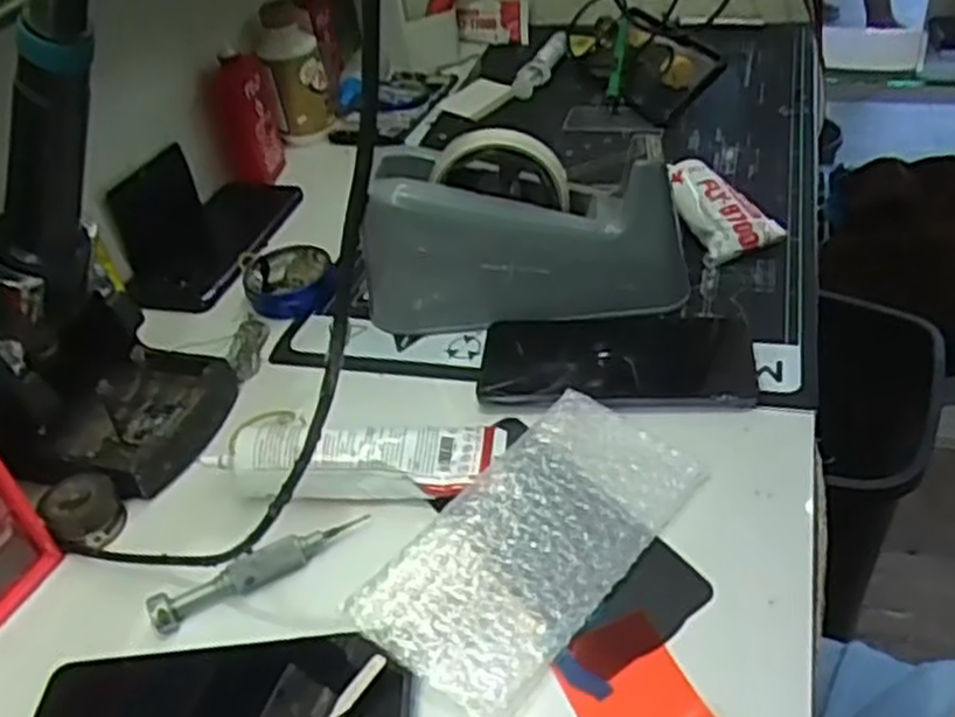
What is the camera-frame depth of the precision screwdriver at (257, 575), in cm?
42.9
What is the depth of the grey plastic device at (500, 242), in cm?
55.7
